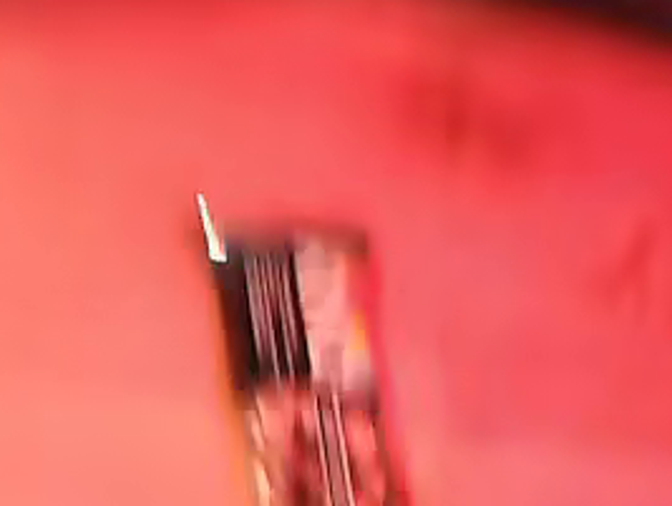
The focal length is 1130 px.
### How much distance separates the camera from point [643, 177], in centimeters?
That's 40.5 cm.

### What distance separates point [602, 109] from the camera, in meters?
It's roughly 0.417 m from the lens.

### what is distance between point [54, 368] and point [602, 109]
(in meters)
It comes to 0.226 m.

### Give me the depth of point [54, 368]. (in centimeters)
I'd say 28.7 cm.

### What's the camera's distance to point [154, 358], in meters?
About 0.297 m.

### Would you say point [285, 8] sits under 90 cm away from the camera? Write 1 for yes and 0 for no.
1

